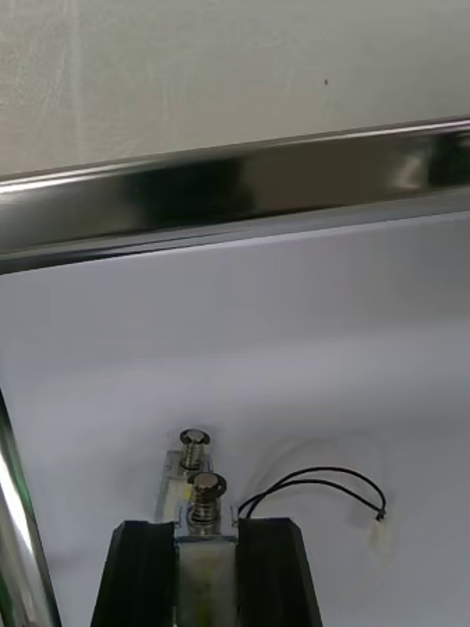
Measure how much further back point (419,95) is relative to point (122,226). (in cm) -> 2.8
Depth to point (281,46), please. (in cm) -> 10.9
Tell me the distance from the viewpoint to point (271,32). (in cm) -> 10.8
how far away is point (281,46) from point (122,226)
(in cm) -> 5.4
